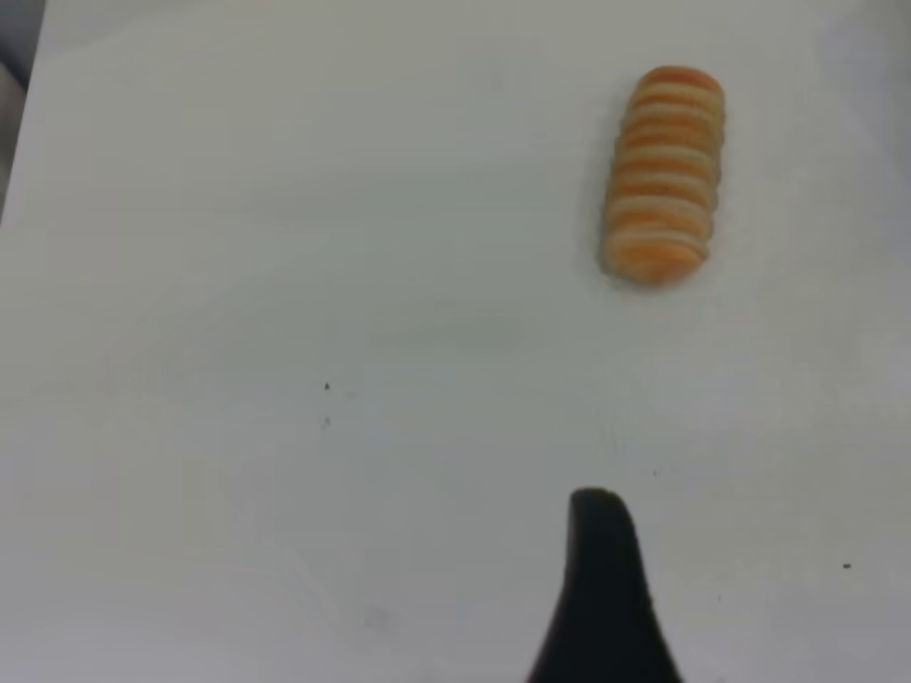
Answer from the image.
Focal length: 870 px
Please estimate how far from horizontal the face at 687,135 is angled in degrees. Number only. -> 10
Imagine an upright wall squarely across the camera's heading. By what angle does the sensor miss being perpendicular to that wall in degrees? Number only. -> 24
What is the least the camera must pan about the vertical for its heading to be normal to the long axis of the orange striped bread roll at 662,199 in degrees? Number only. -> 78
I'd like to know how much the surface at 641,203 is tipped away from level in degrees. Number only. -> 18
